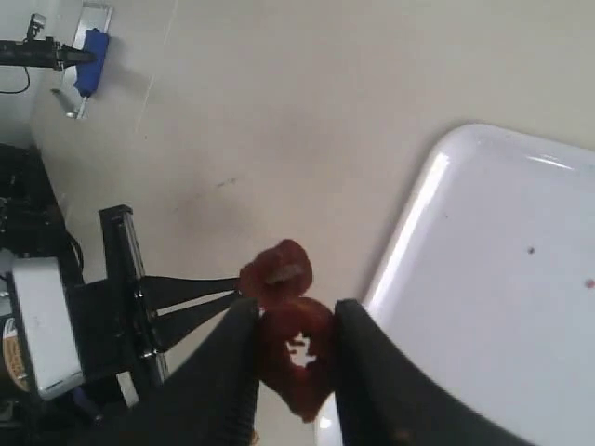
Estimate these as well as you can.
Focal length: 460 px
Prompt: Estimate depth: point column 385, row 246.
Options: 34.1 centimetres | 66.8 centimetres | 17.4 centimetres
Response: 34.1 centimetres

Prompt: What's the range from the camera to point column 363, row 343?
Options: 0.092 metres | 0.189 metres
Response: 0.092 metres

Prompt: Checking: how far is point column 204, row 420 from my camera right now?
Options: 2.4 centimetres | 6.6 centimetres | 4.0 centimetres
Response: 6.6 centimetres

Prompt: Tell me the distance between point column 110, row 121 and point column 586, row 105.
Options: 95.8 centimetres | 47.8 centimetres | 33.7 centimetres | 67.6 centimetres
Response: 95.8 centimetres

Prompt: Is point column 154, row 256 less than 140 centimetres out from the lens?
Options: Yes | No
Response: Yes

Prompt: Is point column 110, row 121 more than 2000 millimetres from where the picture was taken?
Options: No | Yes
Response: No

